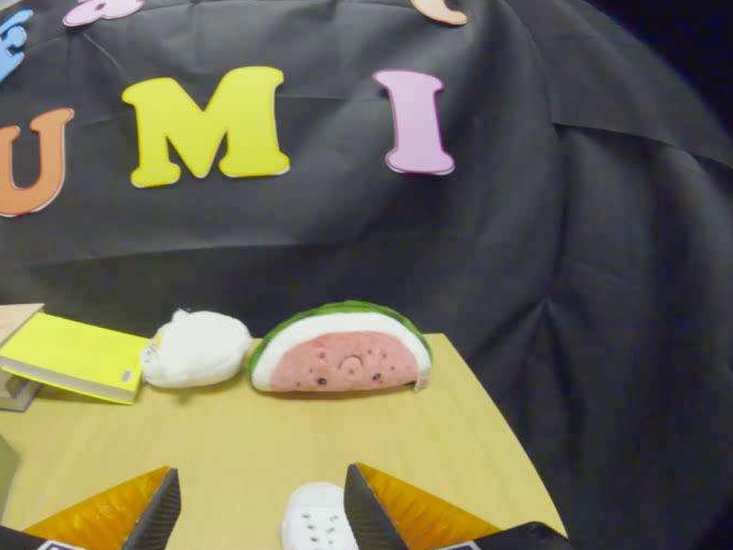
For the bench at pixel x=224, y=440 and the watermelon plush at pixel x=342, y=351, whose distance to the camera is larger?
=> watermelon plush
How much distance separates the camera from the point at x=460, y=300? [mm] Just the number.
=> 905
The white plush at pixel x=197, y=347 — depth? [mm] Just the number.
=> 481
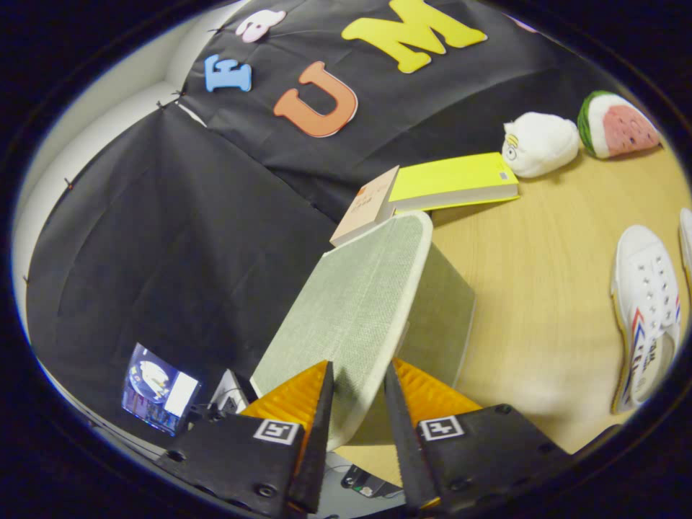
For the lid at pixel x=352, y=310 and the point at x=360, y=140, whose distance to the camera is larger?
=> point at x=360, y=140
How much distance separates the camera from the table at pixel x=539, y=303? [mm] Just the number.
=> 208
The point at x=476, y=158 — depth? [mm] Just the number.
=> 431
